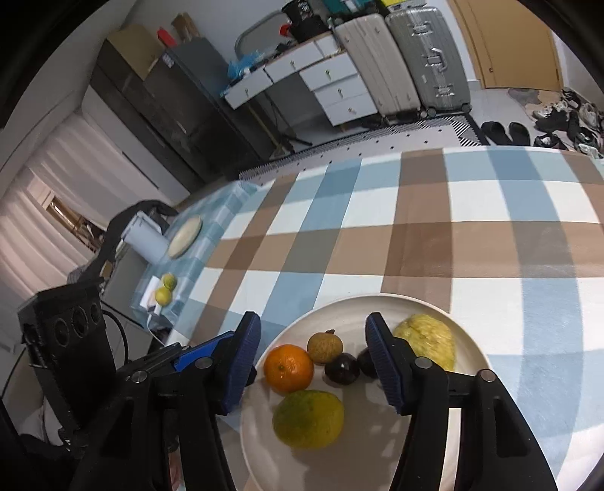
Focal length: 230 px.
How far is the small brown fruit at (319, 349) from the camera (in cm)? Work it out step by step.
Physical span ~ 2.9 cm
Opposite edges: (309, 357), (337, 336)
Apparent span = sqrt((337 - 309)**2 + (357 - 336)**2) = 35 px
Distance from the camera = focal length * physical span / apparent span = 230 * 2.9 / 35 = 19.1 cm
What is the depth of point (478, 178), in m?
0.216
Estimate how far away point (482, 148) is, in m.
0.234
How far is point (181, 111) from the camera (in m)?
1.563
